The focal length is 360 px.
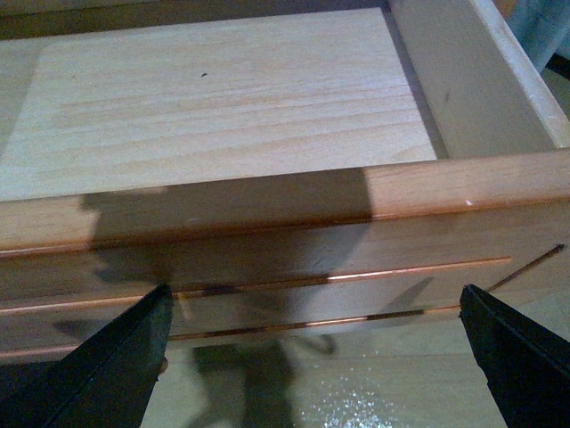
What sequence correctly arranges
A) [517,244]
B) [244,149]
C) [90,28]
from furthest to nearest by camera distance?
[90,28]
[244,149]
[517,244]

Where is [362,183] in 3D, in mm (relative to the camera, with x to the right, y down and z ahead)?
(18, -8, 81)

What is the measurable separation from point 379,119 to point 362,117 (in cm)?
1.1

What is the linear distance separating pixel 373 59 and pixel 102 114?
18.8 centimetres

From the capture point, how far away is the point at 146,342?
85 millimetres

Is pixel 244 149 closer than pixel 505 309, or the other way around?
pixel 505 309

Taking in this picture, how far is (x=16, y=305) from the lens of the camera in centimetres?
10.1

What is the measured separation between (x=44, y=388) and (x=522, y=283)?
0.152 metres

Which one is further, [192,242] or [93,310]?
[93,310]

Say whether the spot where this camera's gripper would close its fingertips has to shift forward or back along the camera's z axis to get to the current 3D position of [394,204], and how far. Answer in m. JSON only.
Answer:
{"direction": "back", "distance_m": 0.022}

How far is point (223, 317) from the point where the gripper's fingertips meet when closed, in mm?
49

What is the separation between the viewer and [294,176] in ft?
0.267

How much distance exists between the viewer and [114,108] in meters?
0.235

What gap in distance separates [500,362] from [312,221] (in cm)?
5.7

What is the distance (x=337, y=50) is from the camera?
254 millimetres

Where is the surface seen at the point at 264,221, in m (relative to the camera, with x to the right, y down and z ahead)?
(-0.005, 0.001, 0.076)

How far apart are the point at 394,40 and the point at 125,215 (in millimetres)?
247

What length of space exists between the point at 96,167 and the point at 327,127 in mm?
143

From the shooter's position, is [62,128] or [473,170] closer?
[473,170]

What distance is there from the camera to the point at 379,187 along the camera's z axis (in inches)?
3.15

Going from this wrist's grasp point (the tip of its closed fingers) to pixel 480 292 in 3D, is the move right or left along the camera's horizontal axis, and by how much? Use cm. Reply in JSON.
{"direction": "right", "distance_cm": 4.3}

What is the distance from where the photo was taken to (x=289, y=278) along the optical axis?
0.107 meters

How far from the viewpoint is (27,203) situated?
79 mm

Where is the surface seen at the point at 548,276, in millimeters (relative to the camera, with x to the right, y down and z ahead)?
(98, 22, 131)

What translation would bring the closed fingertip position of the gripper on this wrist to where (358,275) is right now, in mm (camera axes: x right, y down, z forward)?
(15, -5, 9)

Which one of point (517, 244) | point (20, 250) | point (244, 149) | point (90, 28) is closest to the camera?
point (20, 250)

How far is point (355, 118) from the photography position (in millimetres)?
223
